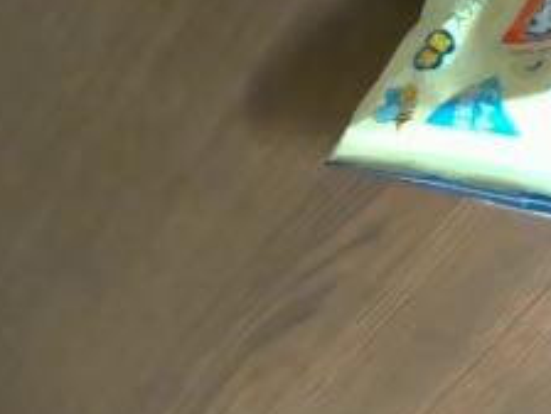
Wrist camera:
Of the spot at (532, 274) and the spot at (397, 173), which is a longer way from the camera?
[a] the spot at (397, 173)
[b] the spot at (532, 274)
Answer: b
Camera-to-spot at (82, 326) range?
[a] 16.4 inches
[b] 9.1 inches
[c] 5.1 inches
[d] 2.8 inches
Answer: a
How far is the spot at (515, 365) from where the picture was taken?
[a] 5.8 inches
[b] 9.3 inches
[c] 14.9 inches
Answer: c
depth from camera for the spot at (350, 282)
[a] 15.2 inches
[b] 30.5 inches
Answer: a
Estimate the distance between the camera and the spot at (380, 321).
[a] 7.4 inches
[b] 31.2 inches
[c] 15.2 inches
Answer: c
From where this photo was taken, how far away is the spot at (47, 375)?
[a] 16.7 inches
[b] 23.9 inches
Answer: a
